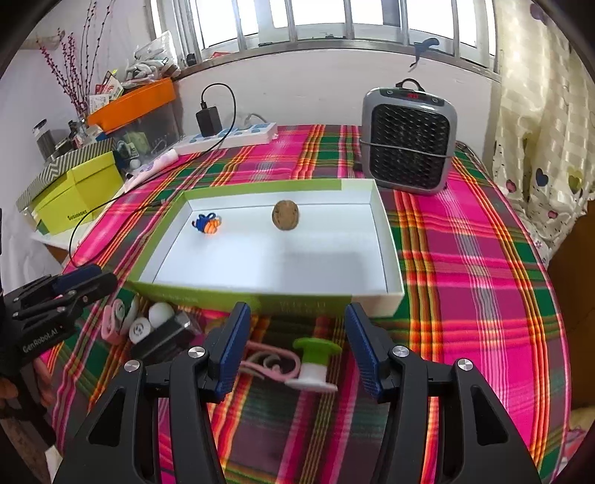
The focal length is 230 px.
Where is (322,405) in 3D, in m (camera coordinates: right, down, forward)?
(0.018, 0.106, 0.130)

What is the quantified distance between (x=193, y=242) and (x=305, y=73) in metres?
0.490

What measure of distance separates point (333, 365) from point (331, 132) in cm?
44.8

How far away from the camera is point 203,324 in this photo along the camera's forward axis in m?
0.180

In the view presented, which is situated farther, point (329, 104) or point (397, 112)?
point (329, 104)

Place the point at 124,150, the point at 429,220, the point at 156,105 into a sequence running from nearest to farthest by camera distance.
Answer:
the point at 429,220
the point at 156,105
the point at 124,150

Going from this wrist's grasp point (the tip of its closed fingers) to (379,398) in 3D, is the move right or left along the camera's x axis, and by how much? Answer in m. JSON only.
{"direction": "right", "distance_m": 0.028}

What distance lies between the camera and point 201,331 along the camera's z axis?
0.170 metres

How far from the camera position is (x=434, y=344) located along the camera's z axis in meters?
0.144

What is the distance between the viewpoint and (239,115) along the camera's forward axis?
1.833ft

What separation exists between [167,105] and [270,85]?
304 millimetres

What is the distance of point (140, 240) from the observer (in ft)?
0.890

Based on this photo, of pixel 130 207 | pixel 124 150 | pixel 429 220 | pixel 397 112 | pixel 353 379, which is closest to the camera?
pixel 353 379

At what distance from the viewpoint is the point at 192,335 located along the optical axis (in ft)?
0.524

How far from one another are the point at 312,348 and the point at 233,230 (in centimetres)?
16.7

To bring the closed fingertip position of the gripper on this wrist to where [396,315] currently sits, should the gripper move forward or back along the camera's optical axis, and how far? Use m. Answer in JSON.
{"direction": "forward", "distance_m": 0.037}

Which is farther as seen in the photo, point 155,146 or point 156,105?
point 155,146

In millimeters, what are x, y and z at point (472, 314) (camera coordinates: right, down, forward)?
(156, 57, 152)

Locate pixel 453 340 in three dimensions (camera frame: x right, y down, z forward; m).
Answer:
(0.127, 0.073, 0.142)

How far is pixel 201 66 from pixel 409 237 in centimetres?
67.5

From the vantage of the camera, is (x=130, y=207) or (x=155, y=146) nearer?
(x=130, y=207)

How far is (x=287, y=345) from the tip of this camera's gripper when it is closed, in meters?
0.048

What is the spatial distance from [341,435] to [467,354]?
115 millimetres

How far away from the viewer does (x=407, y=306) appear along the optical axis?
17.0 centimetres

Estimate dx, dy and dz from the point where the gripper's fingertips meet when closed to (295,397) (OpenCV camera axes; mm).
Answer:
(-1, 66, 7)

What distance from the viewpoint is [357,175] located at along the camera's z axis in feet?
1.011

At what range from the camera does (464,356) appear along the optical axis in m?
0.131
